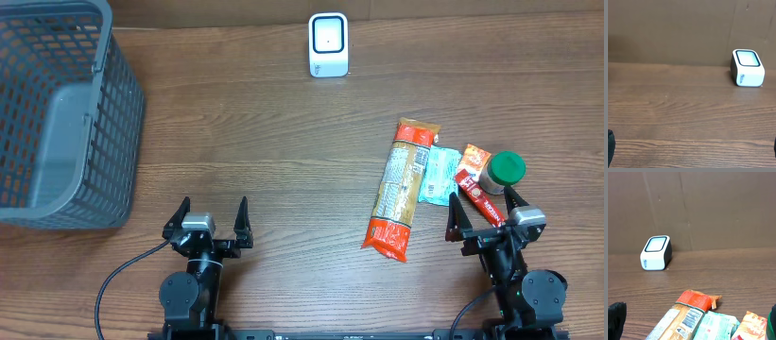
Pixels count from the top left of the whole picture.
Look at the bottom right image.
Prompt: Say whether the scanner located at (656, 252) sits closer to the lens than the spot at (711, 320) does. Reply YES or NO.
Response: NO

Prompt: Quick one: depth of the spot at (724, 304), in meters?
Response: I'd estimate 0.347 meters.

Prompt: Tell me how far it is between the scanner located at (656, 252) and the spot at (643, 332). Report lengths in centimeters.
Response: Roughly 28.1 centimeters in a straight line.

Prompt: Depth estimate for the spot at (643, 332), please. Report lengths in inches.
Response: Close to 12.3 inches.

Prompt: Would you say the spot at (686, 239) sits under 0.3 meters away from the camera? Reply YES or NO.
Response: NO

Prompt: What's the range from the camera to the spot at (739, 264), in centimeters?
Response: The spot at (739, 264) sits about 49.6 centimeters away.

